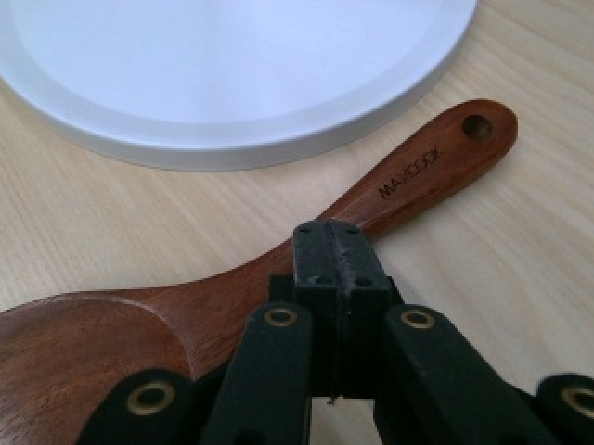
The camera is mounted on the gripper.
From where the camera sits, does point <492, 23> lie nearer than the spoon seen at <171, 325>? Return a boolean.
False
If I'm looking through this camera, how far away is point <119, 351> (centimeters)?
8.8 centimeters.
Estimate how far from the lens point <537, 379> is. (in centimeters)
11.2 centimeters.
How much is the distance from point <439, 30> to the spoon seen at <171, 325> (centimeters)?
14.0 centimeters.
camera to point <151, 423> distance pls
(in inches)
2.0 inches.
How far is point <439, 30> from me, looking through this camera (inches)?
6.0 inches.
